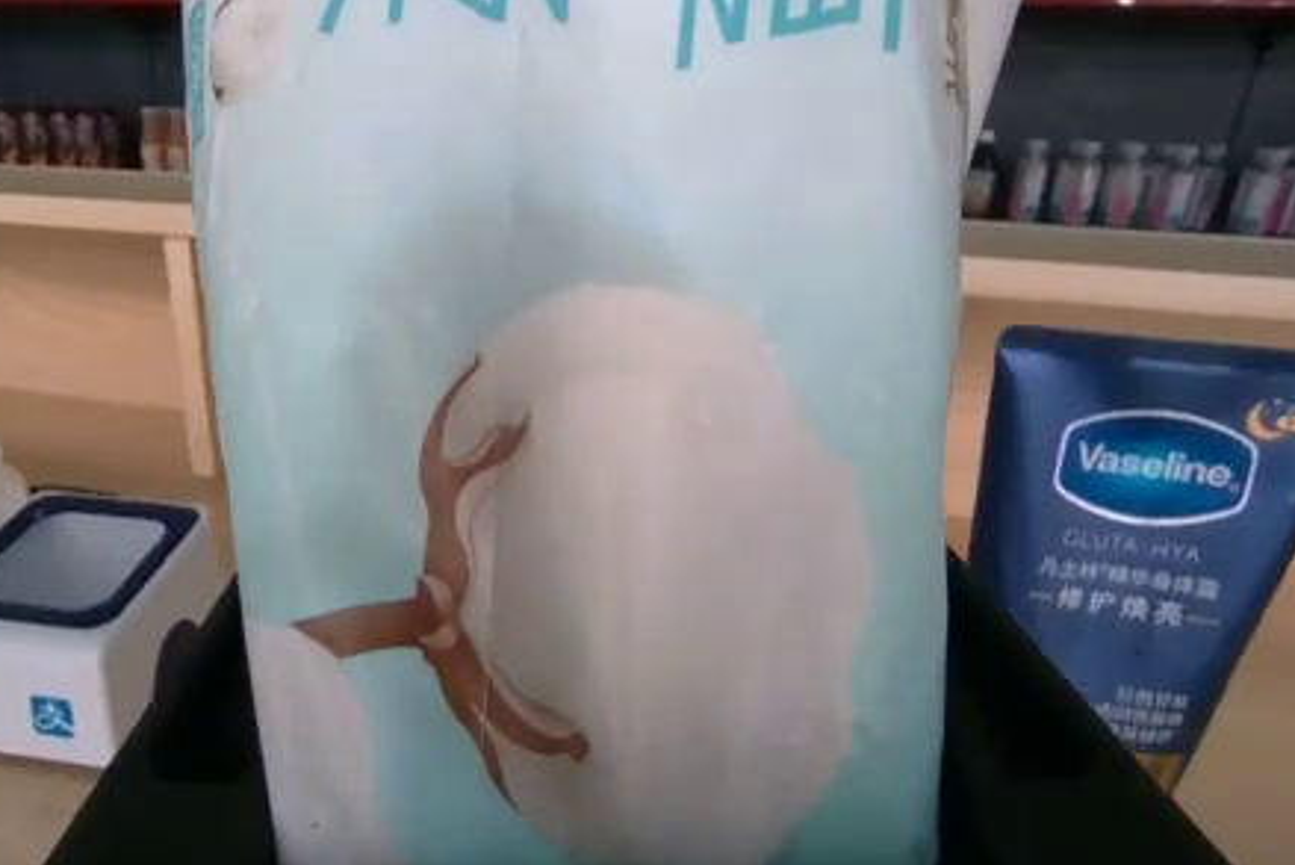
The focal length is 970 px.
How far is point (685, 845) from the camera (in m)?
0.078
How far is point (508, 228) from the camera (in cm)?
7.7
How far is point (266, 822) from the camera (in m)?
0.077
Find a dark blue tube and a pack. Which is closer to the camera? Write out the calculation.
Dark blue tube: at (1160, 556), depth ≈ 26.9 cm
Pack: at (582, 526), depth ≈ 7.7 cm
Comparison: 7.7 < 26.9
Closer: pack
